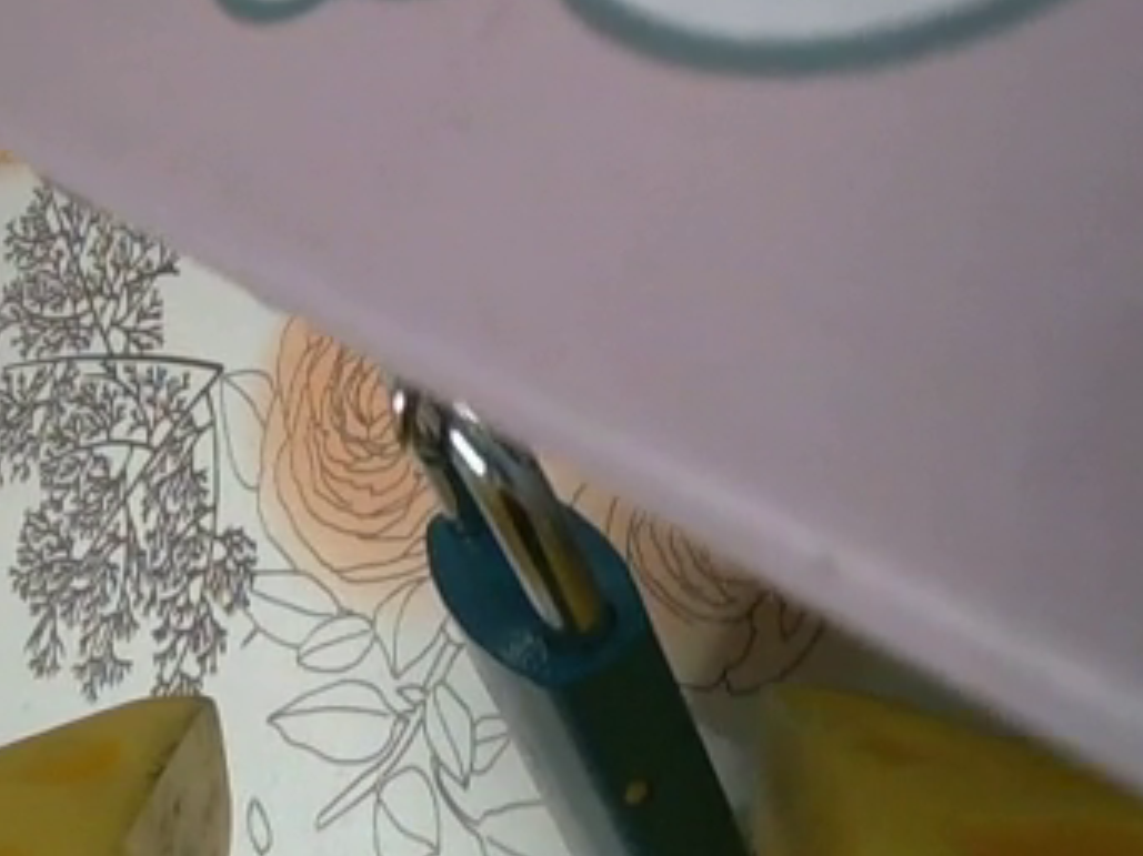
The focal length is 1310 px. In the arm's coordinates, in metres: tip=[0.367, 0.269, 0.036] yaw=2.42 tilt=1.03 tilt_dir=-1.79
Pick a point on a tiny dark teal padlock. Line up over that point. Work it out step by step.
Tiny dark teal padlock: pixel (594, 717)
Where the gripper would land: (655, 757)
Offset right in the image ≈ 0.016 m (measured in the arm's xy plane; from this camera angle, the point appears left of the landing spot)
Offset up in the image ≈ 0.001 m
Image right, in the arm's axes = (cos(yaw), sin(yaw)) = (cos(2.42), sin(2.42)) = (-0.751, 0.661)
Image up, in the arm's axes = (-sin(yaw), cos(yaw)) = (-0.661, -0.751)
Move = offset right × image right + offset up × image up = 0.016 × (-0.751, 0.661) + 0.001 × (-0.661, -0.751) = (-0.013, 0.010) m
New position = tip + move = (0.367, 0.269) + (-0.013, 0.010) = (0.354, 0.279) m
Length of the move = √((-0.013)² + 0.010²) = 0.016 m
Lined up to begin with (within 0.02 m)? 0.016 < 0.02, so yes
